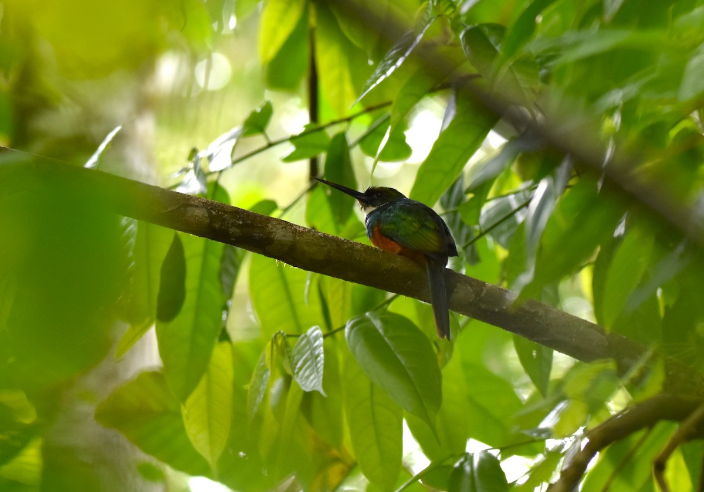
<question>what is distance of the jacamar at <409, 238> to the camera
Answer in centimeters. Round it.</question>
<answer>93</answer>
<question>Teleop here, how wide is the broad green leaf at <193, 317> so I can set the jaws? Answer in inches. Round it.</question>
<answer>2</answer>
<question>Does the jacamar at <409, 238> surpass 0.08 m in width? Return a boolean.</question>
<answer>False</answer>
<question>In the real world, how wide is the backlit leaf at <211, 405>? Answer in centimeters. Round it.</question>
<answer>4</answer>
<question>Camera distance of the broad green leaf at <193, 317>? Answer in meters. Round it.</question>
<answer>0.83</answer>
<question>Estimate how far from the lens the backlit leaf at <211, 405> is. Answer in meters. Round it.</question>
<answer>0.84</answer>
